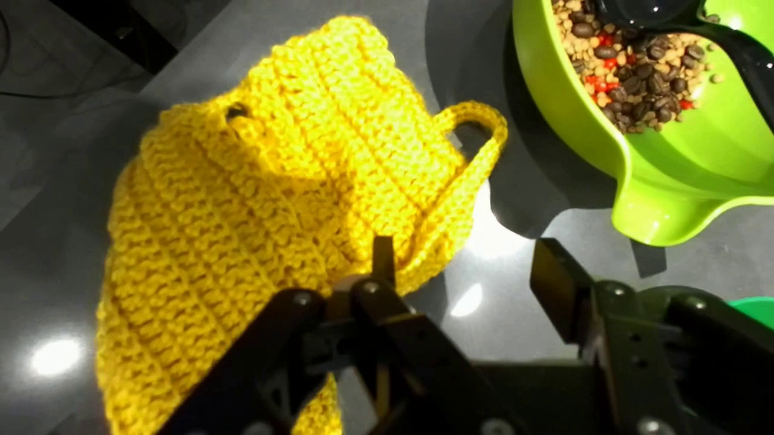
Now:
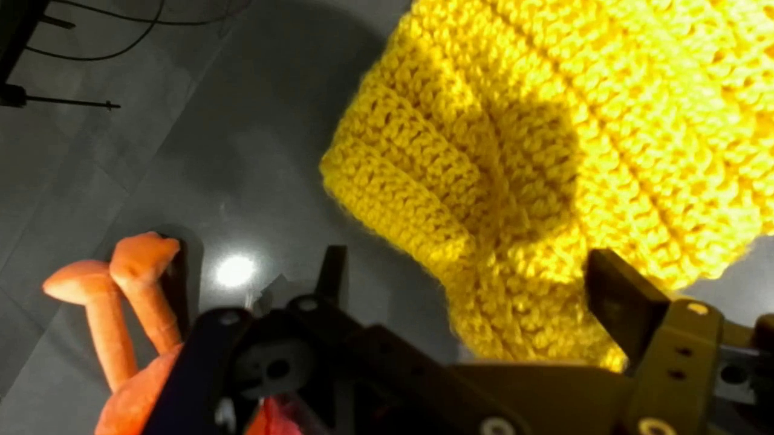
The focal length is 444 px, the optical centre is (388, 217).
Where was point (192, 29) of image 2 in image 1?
[37, 96]
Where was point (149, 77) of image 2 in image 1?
out of view
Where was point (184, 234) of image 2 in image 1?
out of view
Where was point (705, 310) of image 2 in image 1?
on the gripper
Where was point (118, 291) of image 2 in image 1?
out of view
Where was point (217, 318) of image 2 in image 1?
on the gripper
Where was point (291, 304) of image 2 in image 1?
on the gripper
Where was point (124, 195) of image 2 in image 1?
out of view
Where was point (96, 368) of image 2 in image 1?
out of view
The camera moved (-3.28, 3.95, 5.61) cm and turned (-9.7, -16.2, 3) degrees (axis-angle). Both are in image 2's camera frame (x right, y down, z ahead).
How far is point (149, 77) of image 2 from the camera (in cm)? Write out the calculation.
Match in image 1: out of view, so can't triangulate
Depth ~ 122.1 cm
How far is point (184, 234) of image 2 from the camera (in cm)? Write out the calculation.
Match in image 1: out of view, so can't triangulate
Depth ~ 24.6 cm
